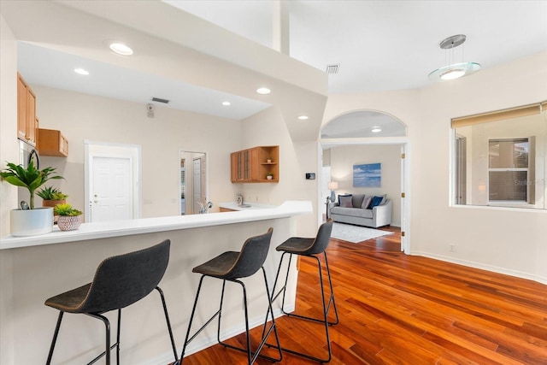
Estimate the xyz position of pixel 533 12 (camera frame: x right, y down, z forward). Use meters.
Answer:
(2.42, -1.58, 2.23)

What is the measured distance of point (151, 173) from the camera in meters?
4.68

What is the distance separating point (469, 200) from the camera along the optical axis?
368cm

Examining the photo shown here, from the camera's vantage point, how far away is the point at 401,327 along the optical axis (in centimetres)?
210

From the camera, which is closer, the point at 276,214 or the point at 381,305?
the point at 276,214

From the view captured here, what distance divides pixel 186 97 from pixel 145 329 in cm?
379

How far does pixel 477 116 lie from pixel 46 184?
6.63 meters

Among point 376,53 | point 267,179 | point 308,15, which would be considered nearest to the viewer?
point 308,15

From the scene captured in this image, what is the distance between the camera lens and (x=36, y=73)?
11.0 ft

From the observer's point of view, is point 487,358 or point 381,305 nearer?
point 487,358

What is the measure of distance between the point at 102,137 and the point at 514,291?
20.7 feet

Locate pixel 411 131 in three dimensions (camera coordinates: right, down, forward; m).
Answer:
(2.35, -0.87, 4.08)

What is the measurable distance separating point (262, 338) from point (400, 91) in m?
4.22

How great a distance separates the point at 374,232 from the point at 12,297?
20.2 ft

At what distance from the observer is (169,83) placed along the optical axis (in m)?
3.73

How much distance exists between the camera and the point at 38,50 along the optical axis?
2779 millimetres

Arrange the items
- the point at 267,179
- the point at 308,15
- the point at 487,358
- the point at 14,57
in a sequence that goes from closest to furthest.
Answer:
the point at 14,57 < the point at 487,358 < the point at 308,15 < the point at 267,179

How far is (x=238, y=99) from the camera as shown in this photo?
445 cm

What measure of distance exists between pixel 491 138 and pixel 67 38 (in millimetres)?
4890

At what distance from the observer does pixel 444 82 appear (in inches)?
147

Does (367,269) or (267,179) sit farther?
(267,179)

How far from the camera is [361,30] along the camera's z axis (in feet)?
8.17

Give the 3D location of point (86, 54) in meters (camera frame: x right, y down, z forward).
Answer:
(-1.20, -0.82, 1.55)
